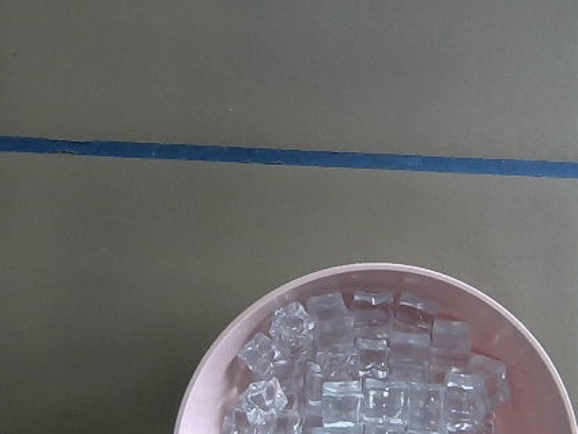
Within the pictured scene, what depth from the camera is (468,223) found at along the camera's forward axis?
0.399m

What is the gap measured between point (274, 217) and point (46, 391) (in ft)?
0.610

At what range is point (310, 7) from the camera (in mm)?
414

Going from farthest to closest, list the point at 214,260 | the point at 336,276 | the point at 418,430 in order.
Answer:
the point at 214,260 > the point at 418,430 > the point at 336,276

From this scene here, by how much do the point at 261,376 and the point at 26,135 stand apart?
0.728 feet

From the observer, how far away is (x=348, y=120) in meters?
0.408

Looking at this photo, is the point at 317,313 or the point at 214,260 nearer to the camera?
the point at 317,313

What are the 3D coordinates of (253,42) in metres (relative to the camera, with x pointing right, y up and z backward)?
(-0.022, 0.112, -0.415)

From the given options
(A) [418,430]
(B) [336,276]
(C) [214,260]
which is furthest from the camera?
(C) [214,260]

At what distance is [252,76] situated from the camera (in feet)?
1.359

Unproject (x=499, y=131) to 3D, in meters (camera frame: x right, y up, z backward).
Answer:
(0.135, 0.055, -0.400)

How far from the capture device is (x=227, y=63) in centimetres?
41.6

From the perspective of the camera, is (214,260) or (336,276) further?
(214,260)

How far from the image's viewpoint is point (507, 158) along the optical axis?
1.307 feet

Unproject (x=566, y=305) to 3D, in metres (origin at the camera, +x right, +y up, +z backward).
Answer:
(0.178, -0.057, -0.391)

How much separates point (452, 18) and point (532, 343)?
21.9 centimetres

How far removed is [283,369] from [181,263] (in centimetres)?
10.6

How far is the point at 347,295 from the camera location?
354 mm

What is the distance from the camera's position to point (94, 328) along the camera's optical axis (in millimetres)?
414

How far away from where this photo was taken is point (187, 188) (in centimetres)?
41.4

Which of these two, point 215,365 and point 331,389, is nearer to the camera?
point 215,365

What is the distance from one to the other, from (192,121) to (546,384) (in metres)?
0.265

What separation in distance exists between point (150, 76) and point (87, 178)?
0.077m
